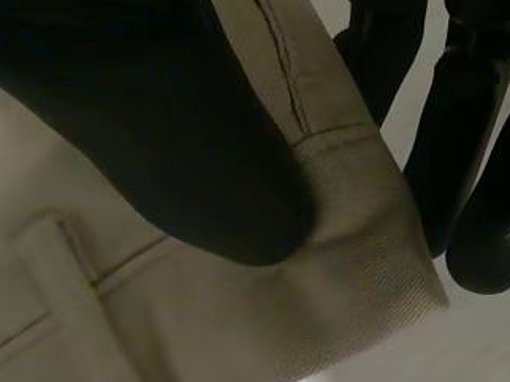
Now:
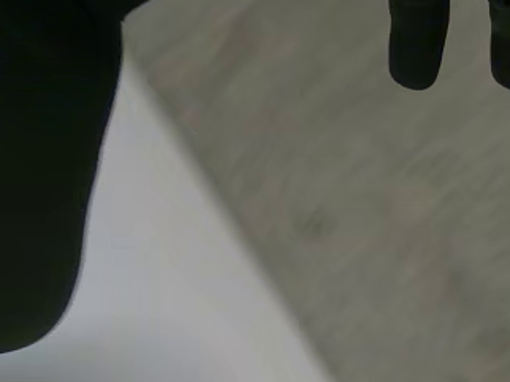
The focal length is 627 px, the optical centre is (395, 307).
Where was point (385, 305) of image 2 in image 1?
out of view
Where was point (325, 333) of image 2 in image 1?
out of view
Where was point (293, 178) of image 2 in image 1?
[387, 356]
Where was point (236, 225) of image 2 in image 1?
out of view
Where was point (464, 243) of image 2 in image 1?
out of view
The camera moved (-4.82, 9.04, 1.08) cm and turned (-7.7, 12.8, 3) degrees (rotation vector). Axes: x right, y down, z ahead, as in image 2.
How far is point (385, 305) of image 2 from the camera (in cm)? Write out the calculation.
Same point in image 1: out of view, so can't triangulate
Estimated depth ~ 59.1 cm
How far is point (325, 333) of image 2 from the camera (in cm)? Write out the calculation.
Same point in image 1: out of view, so can't triangulate
Estimated depth ~ 60.4 cm
